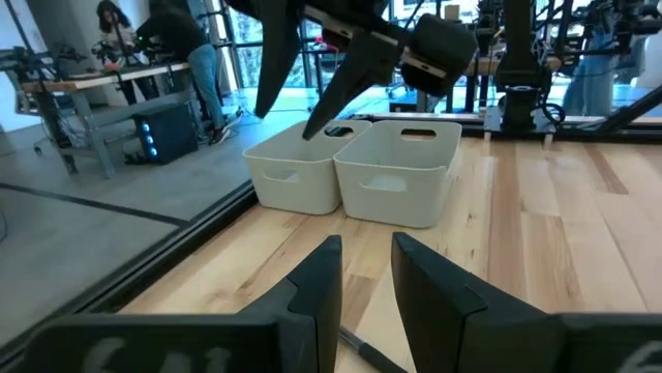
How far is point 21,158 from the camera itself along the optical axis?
149.98 inches

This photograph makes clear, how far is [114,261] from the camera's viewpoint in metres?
1.905

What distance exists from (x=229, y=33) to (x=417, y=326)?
5.078m

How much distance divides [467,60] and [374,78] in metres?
0.059

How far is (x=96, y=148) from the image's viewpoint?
9.896 feet

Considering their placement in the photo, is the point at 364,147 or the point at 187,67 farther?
the point at 187,67

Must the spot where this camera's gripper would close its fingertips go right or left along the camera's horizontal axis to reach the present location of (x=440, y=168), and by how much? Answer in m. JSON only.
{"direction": "right", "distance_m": 0.103}

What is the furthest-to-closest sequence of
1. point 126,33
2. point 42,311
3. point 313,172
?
point 126,33 > point 42,311 > point 313,172

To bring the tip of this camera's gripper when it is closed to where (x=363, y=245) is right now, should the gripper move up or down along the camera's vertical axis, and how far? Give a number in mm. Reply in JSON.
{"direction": "down", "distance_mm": 45}

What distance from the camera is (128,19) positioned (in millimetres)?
3372

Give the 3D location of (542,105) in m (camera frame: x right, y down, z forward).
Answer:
(0.395, -0.161, 0.631)

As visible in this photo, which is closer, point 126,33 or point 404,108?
point 404,108

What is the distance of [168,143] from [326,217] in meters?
3.385

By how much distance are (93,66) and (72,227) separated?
1.992 meters

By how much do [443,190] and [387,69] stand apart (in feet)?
0.683

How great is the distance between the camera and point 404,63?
235 mm

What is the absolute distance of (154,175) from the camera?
3082 mm

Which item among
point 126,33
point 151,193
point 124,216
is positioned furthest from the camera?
point 126,33

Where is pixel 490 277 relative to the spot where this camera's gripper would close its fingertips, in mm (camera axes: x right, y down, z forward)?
(142, 66, 215)

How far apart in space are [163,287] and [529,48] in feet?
2.103

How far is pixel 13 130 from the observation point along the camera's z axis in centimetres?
421.5

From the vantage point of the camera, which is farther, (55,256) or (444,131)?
(55,256)

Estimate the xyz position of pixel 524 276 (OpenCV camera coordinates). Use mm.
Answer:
(183, 83, 320)

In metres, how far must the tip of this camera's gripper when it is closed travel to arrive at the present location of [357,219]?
0.333

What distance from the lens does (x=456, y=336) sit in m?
0.061

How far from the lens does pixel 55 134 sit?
3.200 meters

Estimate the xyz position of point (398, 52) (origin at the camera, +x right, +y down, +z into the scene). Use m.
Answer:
(0.041, -0.088, 0.213)
